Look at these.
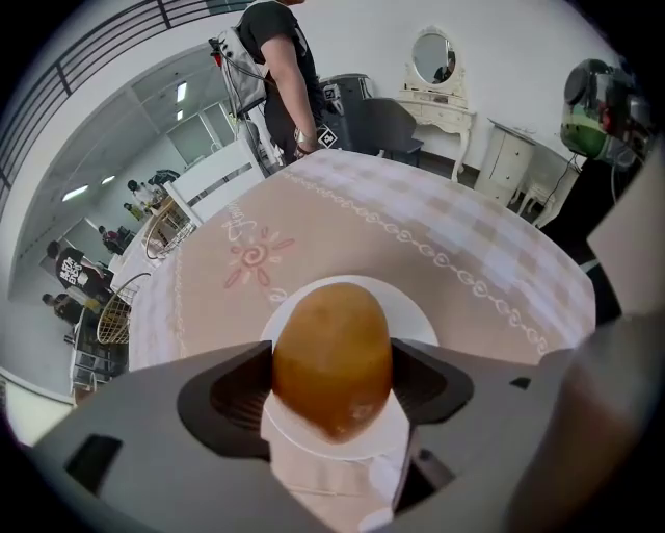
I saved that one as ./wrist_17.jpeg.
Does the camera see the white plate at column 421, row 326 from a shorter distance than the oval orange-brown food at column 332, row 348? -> no
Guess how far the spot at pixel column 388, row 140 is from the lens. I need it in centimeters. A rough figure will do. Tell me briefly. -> 97 cm from the camera.
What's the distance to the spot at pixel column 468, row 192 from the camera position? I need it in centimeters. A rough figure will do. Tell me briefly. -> Somewhere near 20 cm.
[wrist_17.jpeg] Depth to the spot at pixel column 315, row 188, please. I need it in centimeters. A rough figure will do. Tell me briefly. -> Close to 28 cm.
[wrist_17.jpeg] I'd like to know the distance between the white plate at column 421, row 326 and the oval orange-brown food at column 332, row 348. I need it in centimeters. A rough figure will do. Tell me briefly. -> Approximately 9 cm.
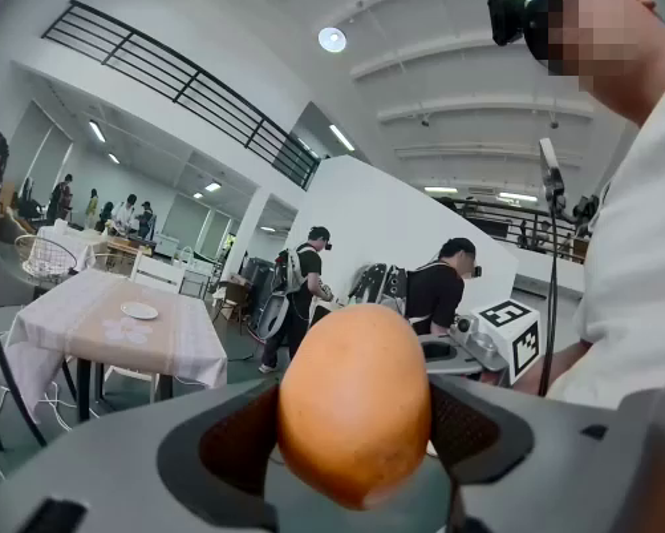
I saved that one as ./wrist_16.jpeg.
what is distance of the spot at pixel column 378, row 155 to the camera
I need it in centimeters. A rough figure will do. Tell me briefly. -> 584 cm from the camera.
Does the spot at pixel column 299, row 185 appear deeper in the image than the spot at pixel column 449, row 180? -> no
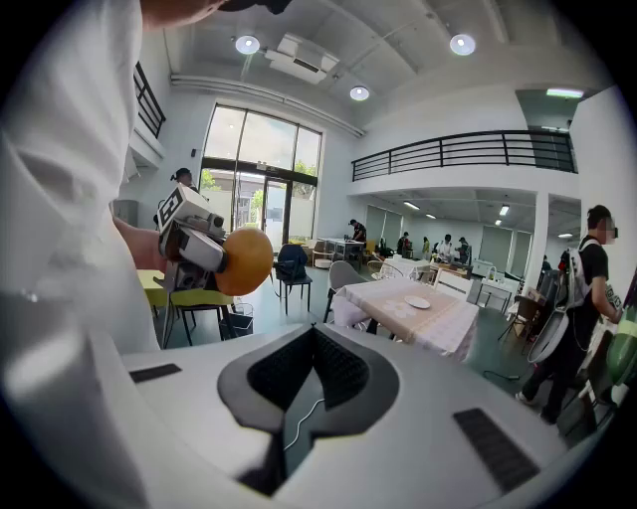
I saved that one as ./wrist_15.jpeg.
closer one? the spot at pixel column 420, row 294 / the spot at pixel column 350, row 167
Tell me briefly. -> I'd say the spot at pixel column 420, row 294.
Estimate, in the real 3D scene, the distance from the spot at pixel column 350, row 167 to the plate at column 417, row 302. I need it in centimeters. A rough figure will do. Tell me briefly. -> It's about 548 cm.
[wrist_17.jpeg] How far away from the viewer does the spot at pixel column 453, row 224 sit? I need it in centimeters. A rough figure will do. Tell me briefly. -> Roughly 17 cm.
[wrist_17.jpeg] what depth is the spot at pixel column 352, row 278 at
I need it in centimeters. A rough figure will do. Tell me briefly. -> About 15 cm from the camera.
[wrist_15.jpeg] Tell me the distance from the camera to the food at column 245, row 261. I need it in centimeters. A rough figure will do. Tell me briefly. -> The depth is 16 cm.
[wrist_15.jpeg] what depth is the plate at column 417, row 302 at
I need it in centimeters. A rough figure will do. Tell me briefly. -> Around 77 cm.
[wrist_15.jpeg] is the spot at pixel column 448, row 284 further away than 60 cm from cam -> yes
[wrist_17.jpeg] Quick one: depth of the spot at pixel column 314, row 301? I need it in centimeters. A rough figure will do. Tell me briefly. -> The depth is 8 cm.
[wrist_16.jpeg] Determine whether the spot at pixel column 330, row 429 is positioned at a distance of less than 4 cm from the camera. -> no
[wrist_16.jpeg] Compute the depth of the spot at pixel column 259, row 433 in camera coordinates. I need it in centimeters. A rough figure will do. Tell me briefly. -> 8 cm or so.
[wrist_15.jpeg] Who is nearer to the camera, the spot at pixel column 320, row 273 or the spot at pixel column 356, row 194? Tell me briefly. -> It's the spot at pixel column 320, row 273.
